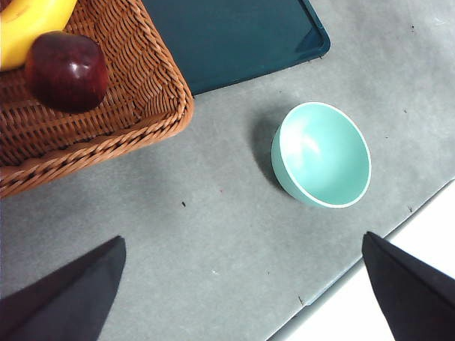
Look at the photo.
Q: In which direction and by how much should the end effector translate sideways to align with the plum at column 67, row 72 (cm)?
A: Estimate: 13.6 centimetres to the left.
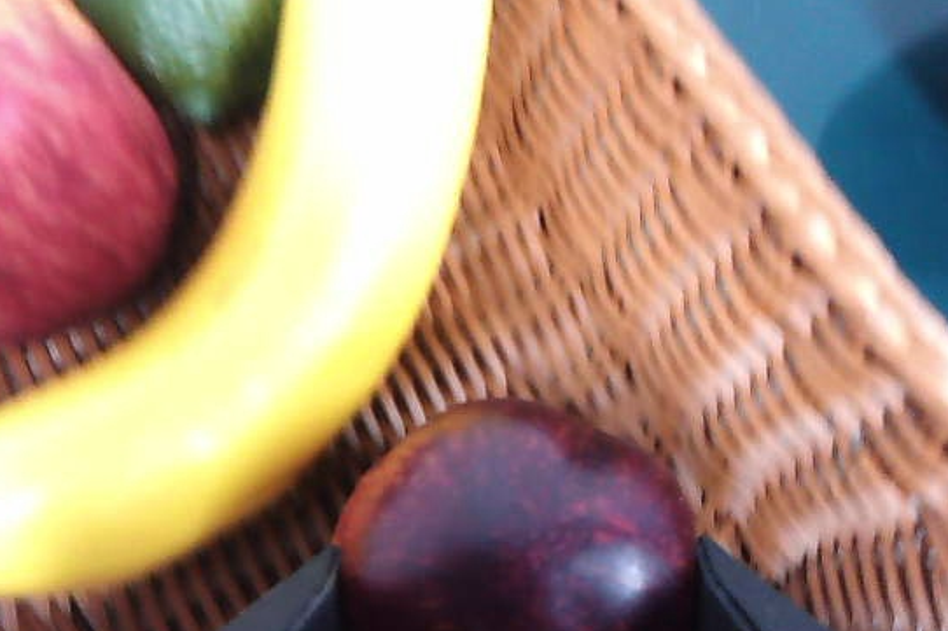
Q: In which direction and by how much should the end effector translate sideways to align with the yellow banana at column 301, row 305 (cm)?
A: Estimate: 4.0 centimetres to the left.
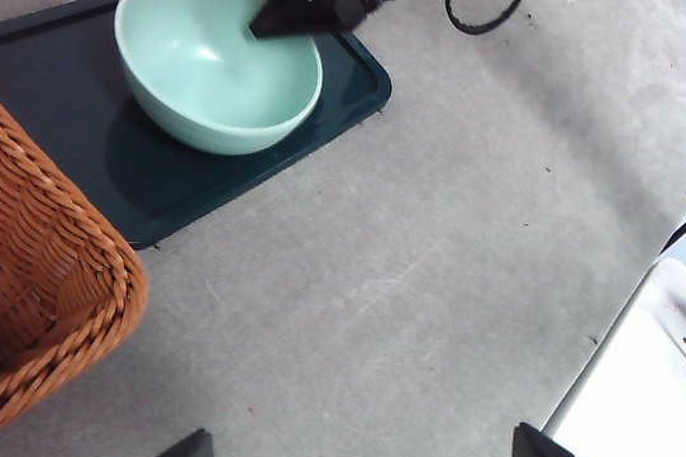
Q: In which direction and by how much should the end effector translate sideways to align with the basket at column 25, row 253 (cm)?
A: Estimate: 16.7 centimetres to the left.
